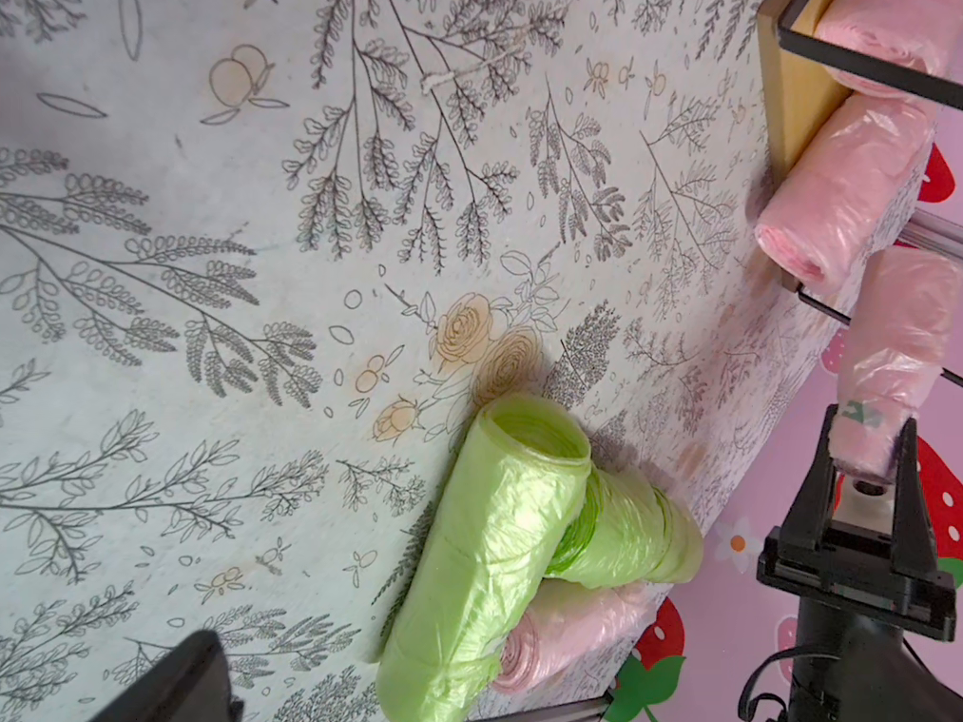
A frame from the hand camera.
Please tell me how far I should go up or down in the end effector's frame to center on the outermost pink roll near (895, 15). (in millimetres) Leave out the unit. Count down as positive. -62
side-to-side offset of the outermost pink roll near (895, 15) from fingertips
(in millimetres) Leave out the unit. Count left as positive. -165
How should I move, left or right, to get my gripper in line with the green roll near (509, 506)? left
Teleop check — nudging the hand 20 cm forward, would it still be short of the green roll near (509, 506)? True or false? False
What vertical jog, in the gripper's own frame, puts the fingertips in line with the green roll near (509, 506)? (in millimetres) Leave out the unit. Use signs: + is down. 89
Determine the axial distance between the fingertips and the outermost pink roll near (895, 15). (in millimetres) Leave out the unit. 261
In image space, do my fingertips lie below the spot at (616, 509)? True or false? True
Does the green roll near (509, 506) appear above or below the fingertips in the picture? Above
